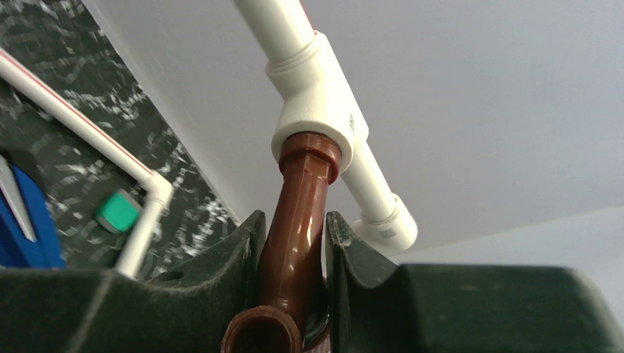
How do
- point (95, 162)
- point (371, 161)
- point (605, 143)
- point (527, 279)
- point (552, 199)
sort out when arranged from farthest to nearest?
1. point (552, 199)
2. point (605, 143)
3. point (95, 162)
4. point (371, 161)
5. point (527, 279)

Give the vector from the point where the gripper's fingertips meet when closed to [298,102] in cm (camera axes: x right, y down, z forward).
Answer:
(0.1, -5.4, 0.0)

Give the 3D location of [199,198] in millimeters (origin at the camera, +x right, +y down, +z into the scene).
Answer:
(-226, 37, 633)

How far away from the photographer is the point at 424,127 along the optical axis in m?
0.58

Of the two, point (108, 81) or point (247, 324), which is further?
point (108, 81)

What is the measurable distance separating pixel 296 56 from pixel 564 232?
0.70 meters

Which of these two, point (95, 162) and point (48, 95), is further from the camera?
point (95, 162)

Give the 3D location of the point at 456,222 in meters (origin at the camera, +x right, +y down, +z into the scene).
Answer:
(0.307, 0.091, 0.677)

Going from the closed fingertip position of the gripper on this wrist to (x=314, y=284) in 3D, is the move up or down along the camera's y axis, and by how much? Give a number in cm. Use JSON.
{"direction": "down", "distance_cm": 1.9}

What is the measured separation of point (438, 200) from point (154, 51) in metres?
0.61

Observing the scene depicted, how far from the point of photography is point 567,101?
1.719 ft

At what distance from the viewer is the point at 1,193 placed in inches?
12.49

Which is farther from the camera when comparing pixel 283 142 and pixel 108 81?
pixel 108 81

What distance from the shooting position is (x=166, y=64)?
575 mm

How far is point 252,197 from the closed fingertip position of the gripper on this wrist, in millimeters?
574

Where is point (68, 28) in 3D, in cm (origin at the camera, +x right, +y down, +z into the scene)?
(-37.0, -23.0, 47.9)

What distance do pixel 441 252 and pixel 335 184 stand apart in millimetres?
278

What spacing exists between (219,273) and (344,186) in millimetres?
603

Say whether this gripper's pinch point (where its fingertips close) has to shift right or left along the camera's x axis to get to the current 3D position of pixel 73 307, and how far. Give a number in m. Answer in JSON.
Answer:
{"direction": "left", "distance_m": 0.016}

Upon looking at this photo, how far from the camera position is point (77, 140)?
1.428ft

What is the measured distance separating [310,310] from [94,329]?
0.08 meters

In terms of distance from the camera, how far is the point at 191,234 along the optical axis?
582 millimetres

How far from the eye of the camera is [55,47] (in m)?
0.45

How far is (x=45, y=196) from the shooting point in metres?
0.35

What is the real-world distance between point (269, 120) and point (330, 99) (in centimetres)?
48.0

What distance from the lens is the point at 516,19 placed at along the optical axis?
0.48 metres

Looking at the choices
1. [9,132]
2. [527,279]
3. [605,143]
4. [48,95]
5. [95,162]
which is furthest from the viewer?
[605,143]
